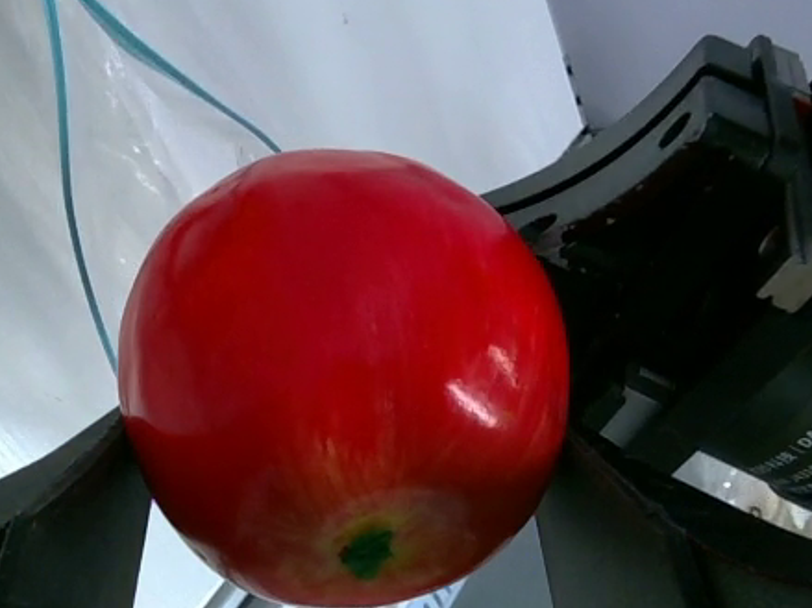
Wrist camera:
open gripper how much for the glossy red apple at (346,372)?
roughly 0.072 m
